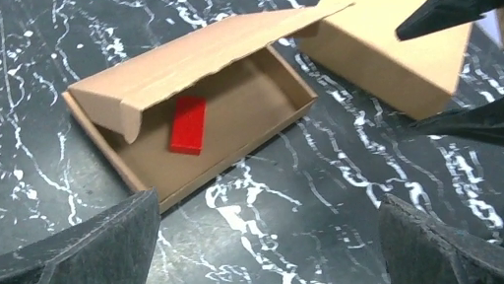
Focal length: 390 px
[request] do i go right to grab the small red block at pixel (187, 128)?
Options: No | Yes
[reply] No
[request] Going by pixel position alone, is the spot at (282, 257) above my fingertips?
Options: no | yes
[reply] no
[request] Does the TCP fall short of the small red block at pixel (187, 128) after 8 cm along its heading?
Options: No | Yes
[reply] Yes
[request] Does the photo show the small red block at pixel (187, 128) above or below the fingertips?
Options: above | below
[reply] above
